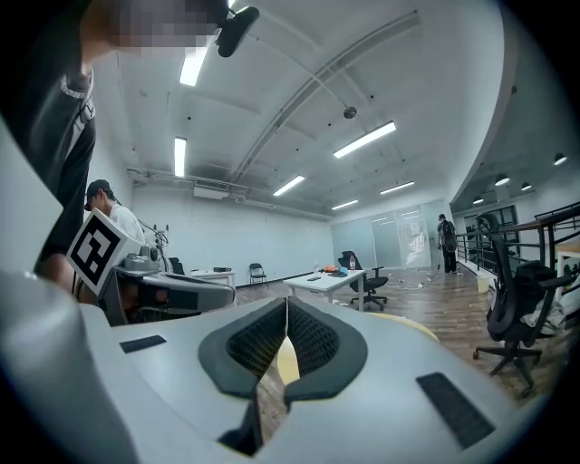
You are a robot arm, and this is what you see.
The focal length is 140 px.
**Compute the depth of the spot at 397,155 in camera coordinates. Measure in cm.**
330.1 centimeters

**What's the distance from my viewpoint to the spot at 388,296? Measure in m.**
2.214 meters

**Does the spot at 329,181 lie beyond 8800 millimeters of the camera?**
no

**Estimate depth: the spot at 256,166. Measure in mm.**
3865 millimeters

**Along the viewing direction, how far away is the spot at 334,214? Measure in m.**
7.129 meters

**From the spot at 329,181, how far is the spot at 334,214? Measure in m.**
2.383 meters

